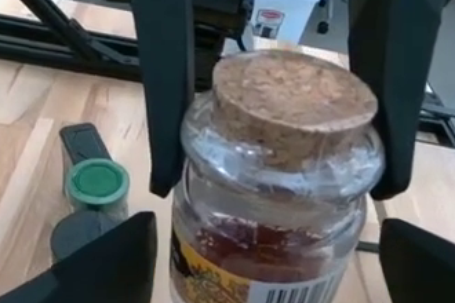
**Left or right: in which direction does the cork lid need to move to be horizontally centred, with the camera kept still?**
left

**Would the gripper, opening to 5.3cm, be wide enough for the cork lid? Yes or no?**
yes

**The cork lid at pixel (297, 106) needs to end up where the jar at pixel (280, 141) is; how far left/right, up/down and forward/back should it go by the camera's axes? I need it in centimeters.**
left 0.3cm, then down 0.6cm, then back 0.4cm

